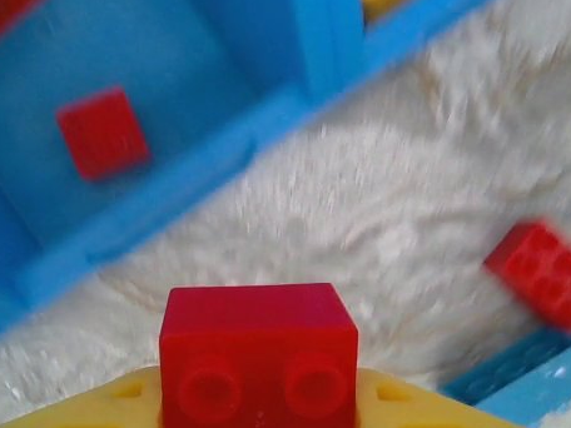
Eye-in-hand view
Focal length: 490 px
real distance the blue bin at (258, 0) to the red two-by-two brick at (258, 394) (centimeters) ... 13.3
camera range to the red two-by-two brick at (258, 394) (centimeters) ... 7.7
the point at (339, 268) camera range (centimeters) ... 24.1
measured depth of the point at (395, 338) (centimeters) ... 24.2
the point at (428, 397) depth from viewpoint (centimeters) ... 7.8
